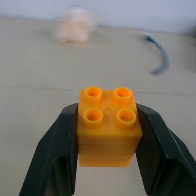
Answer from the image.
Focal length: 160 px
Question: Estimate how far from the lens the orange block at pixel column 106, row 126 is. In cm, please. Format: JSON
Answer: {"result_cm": 7.7}

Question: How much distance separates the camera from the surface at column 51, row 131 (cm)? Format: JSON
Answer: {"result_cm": 6.6}

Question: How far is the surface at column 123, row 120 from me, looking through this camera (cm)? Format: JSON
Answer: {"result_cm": 8.2}

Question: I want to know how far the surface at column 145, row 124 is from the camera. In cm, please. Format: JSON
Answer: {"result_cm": 7.5}

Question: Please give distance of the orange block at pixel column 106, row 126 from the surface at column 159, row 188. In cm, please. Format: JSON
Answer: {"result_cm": 3.3}

